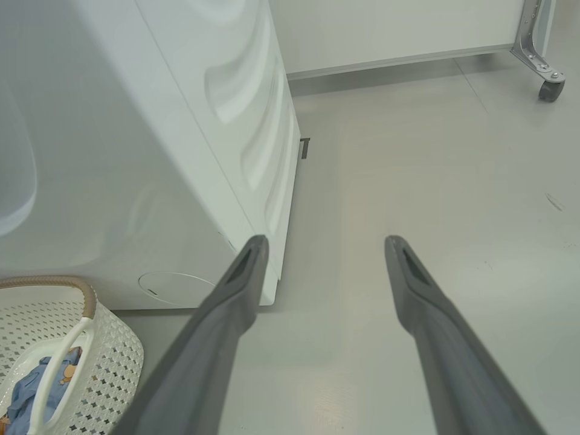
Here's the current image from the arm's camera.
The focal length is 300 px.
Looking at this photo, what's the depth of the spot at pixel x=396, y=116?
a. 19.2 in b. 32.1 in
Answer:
b
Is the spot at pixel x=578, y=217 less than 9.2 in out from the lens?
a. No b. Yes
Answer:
a
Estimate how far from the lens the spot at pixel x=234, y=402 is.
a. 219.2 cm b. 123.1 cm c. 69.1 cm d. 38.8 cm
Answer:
d
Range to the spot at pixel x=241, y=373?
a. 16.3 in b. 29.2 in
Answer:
a
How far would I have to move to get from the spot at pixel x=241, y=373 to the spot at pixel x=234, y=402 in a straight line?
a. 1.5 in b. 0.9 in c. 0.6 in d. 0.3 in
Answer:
a
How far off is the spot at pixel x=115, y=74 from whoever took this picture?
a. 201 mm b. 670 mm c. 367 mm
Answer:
a
